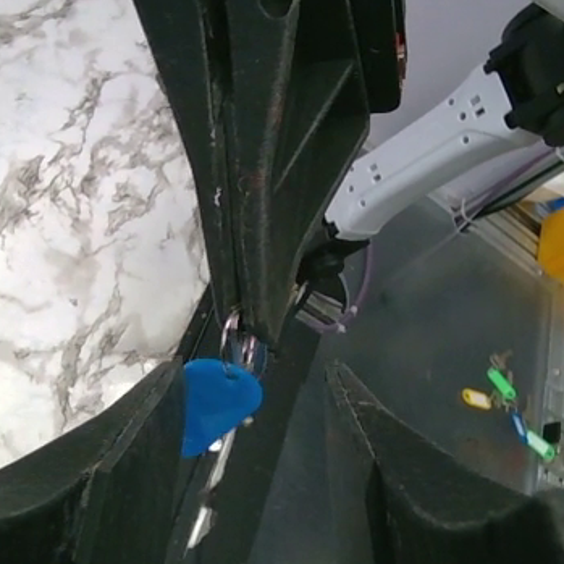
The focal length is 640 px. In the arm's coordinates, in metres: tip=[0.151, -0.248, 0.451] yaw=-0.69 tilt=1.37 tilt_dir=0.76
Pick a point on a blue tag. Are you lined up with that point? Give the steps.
Blue tag: pixel (223, 395)
Going straight down, the gripper lands at: (248, 381)
Offset right in the image ≈ -0.005 m
Offset up in the image ≈ -0.004 m
Image right, in the arm's axes = (cos(yaw), sin(yaw)) = (cos(-0.69), sin(-0.69)) = (0.771, -0.637)
Image up, in the arm's axes = (-sin(yaw), cos(yaw)) = (0.637, 0.771)
Move = offset right × image right + offset up × image up = -0.005 × (0.771, -0.637) + (-0.004) × (0.637, 0.771) = (-0.006, 0.000) m
Target = tip + move = (0.151, -0.248) + (-0.006, 0.000) = (0.145, -0.248) m
Length of the move = √((-0.006)² + 0.000²) = 0.006 m
Lined up (within 0.02 m)? 0.006 < 0.02, so yes
